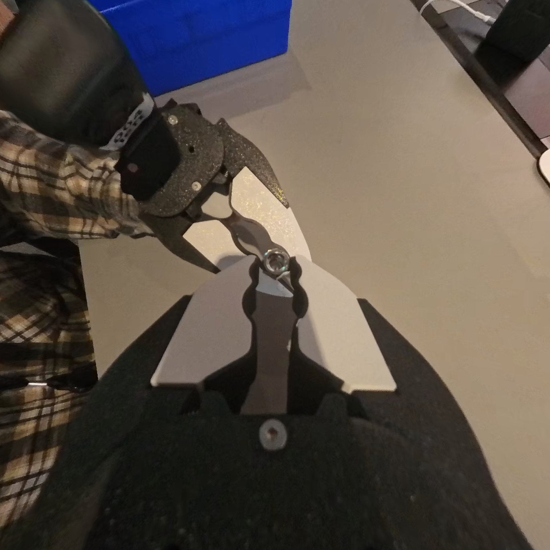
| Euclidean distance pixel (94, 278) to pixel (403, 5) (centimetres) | 61.7 |
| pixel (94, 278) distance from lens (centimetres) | 28.4 |
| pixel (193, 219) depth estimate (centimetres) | 16.8 |
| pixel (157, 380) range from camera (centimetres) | 6.3 |
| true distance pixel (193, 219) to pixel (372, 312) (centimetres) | 13.8 |
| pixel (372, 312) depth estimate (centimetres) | 8.8 |
